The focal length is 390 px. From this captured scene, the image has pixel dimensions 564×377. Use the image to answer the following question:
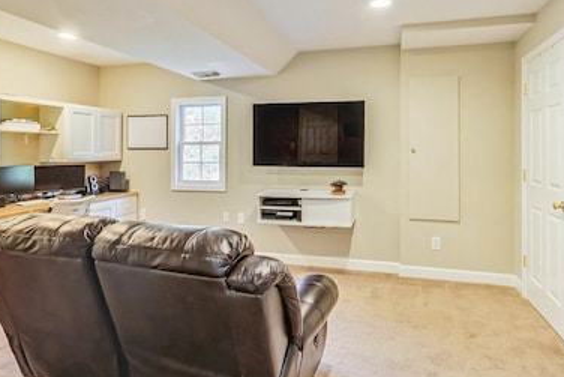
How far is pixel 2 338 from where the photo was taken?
116 inches

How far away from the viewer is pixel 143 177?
5.34 meters

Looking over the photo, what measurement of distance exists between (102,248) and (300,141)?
10.0 ft

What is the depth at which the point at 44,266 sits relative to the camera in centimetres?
175

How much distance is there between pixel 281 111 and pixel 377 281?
213 centimetres

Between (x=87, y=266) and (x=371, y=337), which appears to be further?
(x=371, y=337)

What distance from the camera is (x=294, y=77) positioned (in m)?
4.50

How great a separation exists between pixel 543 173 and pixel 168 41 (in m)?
3.17

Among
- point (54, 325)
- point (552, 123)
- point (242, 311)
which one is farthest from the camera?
point (552, 123)

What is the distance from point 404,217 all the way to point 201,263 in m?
3.11

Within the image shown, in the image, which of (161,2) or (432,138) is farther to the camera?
(432,138)

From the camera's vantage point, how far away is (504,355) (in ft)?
8.72

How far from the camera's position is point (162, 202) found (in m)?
5.26

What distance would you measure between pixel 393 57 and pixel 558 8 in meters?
1.67

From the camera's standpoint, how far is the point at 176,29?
8.75 feet

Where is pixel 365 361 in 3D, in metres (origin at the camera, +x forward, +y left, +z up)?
(2.61, -0.54, -1.09)

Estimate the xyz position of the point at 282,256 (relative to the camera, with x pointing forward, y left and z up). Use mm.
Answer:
(4773, -14, -783)

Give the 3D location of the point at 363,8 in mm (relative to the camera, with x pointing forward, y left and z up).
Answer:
(3052, -676, 1495)

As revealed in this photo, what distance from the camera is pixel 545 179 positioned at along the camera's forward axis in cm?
305

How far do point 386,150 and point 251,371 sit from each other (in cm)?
314

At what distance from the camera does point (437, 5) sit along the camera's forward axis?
117 inches

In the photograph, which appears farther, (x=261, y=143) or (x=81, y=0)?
(x=261, y=143)

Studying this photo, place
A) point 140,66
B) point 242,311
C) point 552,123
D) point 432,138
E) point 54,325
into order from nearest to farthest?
1. point 242,311
2. point 54,325
3. point 552,123
4. point 432,138
5. point 140,66
